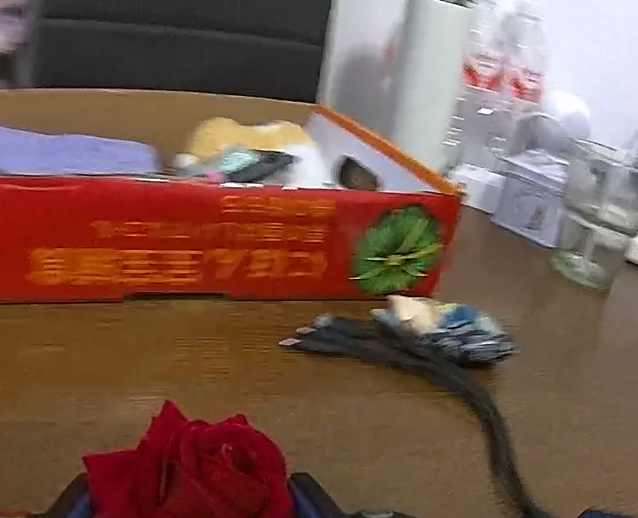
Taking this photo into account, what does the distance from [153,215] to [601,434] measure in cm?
25.5

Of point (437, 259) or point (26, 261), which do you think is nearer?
point (26, 261)

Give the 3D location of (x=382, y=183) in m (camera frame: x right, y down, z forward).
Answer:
(0.045, -0.053, 0.431)

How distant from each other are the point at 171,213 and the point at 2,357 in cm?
10.5

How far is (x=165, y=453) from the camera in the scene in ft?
0.404

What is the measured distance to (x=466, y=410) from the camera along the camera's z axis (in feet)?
0.944

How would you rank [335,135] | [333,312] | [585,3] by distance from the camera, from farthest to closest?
[585,3] → [335,135] → [333,312]

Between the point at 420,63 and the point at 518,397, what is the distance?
337mm

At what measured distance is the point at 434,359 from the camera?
1.006 ft

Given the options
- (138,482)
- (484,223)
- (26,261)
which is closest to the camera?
(138,482)

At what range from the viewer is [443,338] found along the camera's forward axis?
1.018 feet

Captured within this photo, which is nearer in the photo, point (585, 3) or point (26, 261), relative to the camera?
point (26, 261)

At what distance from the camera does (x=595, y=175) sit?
45.8 centimetres

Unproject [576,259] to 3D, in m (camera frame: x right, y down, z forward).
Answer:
(0.216, -0.005, 0.486)

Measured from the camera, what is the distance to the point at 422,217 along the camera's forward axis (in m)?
0.349

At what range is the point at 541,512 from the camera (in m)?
0.228

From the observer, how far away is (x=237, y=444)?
0.413 ft

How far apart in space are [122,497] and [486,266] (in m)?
0.393

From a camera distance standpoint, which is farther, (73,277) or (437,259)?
(437,259)

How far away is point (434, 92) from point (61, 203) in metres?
0.380

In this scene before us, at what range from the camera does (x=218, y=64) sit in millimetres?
518

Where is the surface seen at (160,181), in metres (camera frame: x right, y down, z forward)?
(-0.074, -0.037, 0.285)

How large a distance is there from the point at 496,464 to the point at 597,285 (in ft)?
0.937
